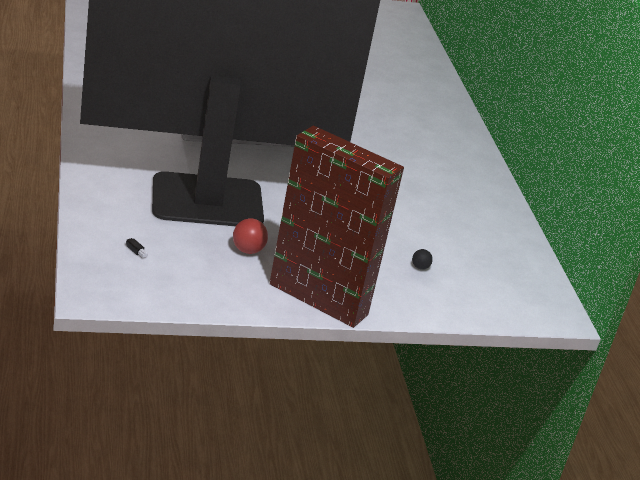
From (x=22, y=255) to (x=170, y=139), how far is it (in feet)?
3.930

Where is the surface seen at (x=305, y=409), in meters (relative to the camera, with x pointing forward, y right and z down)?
(3.289, -0.039, 0.457)

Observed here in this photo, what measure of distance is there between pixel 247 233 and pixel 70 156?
1.525 ft

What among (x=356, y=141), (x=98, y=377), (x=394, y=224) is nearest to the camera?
(x=394, y=224)

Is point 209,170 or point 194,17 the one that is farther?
point 209,170

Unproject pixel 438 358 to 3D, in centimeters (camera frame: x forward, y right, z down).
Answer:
(318.8, 31.0, 31.0)

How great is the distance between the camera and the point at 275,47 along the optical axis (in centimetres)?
226.5

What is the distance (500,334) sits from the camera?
7.343 feet

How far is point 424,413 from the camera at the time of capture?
10.751 feet

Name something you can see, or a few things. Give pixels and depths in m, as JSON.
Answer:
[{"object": "monitor", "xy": [224, 84], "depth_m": 2.268}, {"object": "ball", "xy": [422, 259], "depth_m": 2.345}]

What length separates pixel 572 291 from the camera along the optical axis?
239.9 cm

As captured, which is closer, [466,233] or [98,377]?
[466,233]

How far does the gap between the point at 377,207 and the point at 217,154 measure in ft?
1.445

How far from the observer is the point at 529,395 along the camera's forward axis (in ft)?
8.506

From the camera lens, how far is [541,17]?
2639 millimetres

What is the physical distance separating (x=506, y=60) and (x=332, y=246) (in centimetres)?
91.8

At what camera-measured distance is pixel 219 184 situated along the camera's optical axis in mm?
2389

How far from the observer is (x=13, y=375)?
10.507 feet
